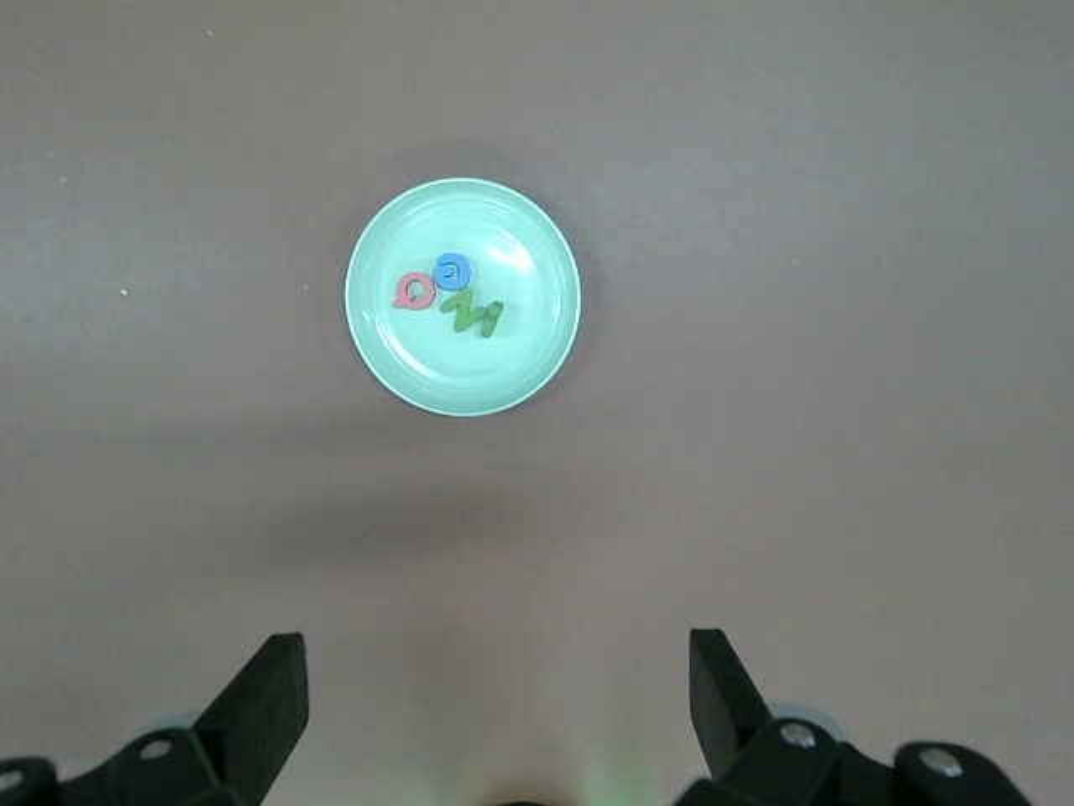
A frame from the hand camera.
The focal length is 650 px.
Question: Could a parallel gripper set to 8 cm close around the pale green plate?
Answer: nope

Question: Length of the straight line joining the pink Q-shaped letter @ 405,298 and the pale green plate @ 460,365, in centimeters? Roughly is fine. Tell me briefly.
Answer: 7 cm

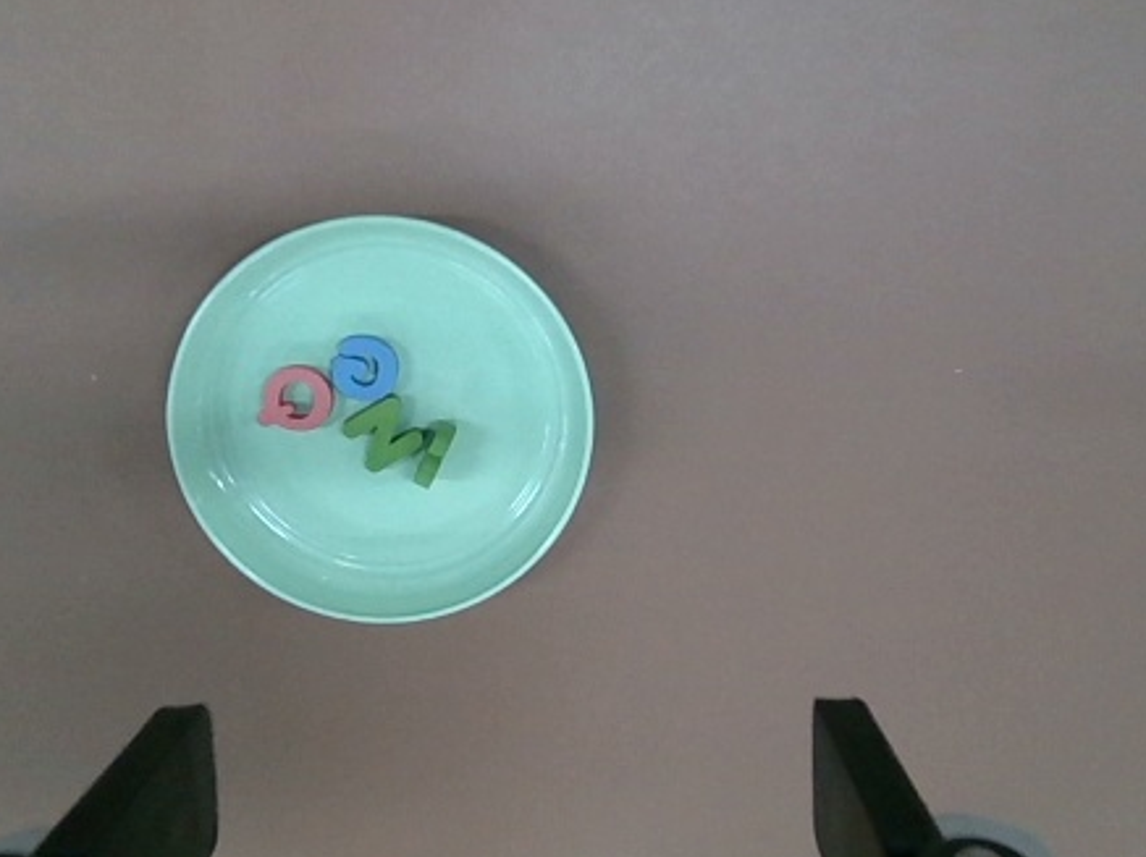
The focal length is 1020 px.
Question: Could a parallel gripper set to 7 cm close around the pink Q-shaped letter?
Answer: yep

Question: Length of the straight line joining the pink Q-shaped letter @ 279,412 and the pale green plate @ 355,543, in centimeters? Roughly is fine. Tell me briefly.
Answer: 8 cm

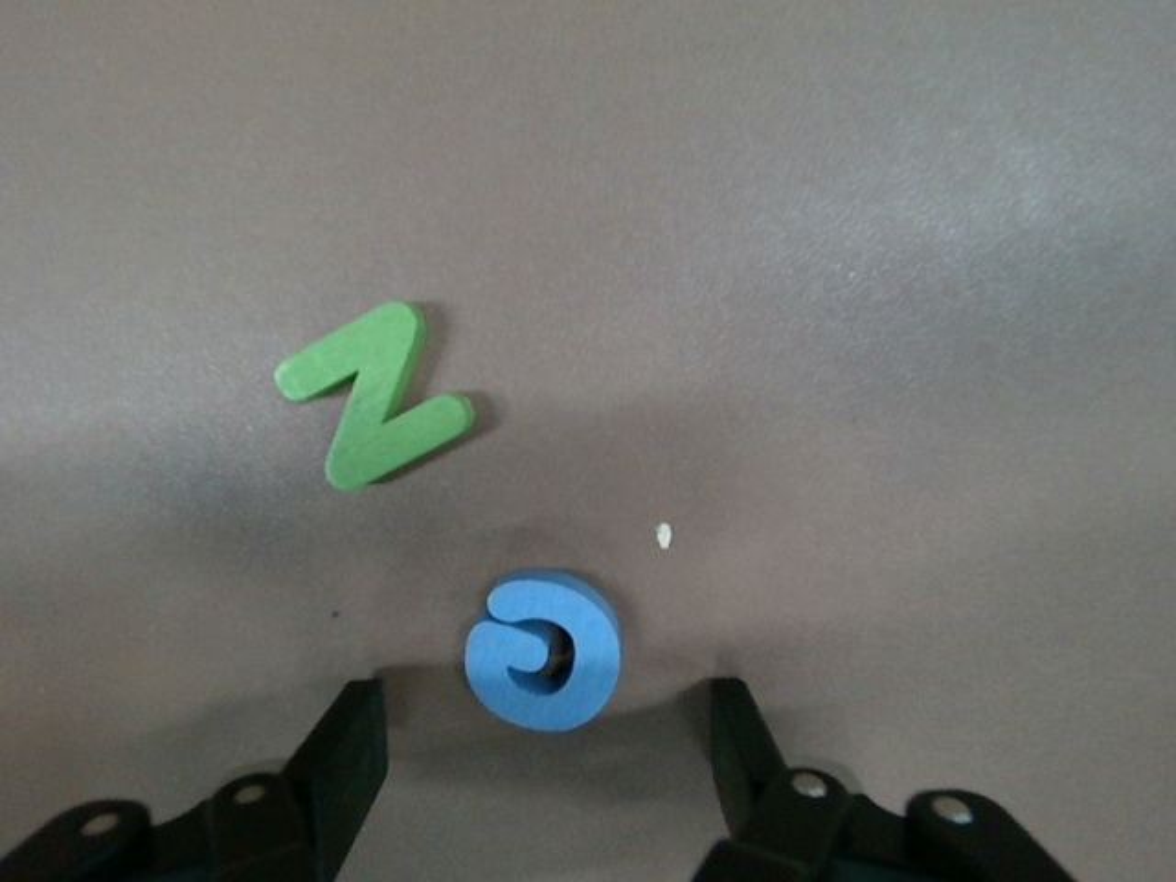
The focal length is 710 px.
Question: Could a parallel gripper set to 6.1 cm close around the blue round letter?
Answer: yep

